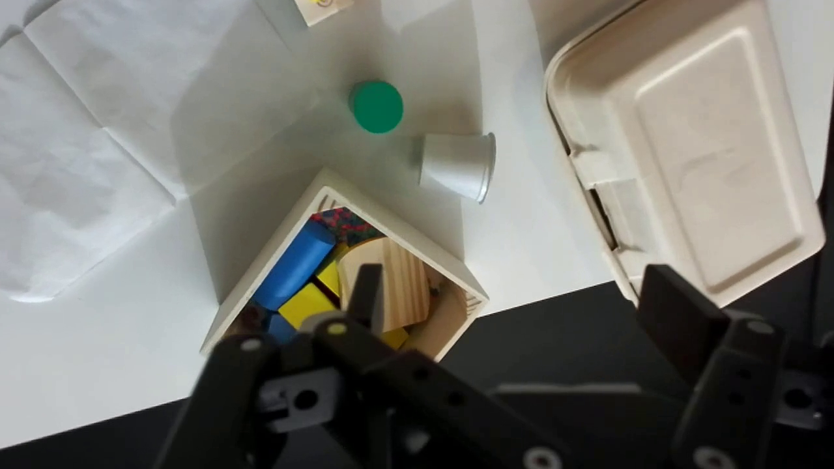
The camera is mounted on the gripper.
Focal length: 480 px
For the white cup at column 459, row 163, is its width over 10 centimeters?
No.
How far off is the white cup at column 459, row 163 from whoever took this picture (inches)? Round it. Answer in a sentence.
The z-distance from the camera to the white cup at column 459, row 163 is 12 inches.
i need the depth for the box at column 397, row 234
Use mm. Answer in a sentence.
The camera sees the box at column 397, row 234 at a depth of 290 millimeters.
